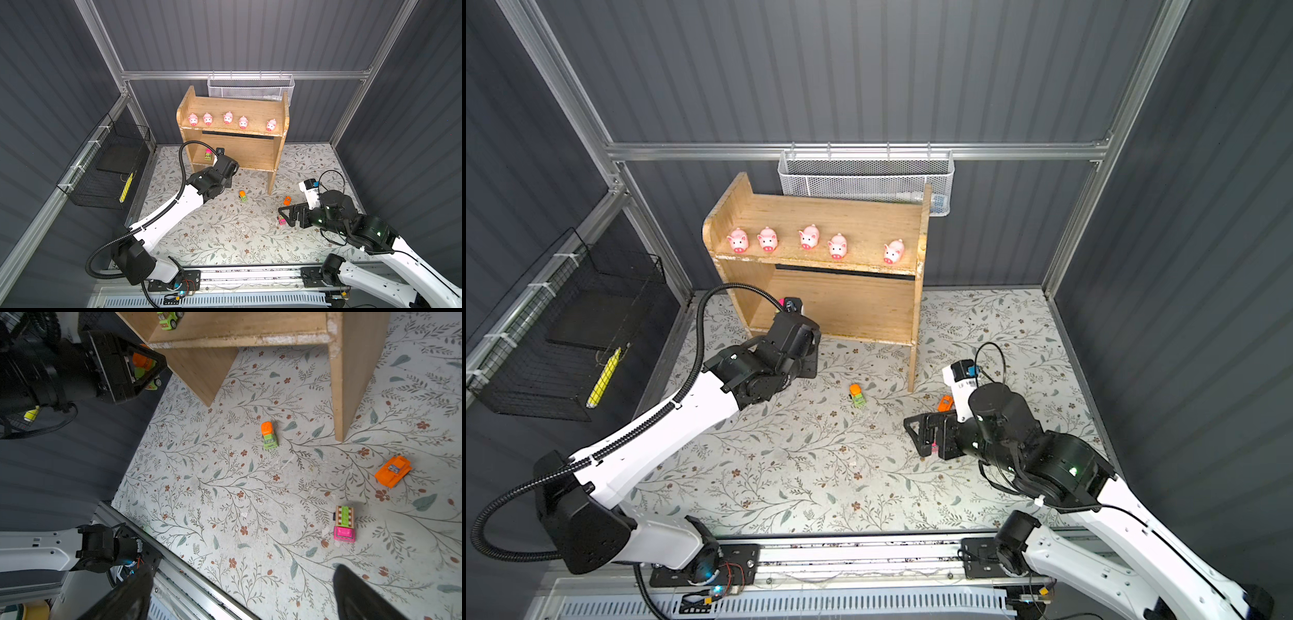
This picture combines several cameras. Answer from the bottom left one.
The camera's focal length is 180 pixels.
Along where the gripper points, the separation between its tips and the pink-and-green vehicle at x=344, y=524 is 14.8 cm.
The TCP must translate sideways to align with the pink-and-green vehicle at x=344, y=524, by 15.5 cm to the right.
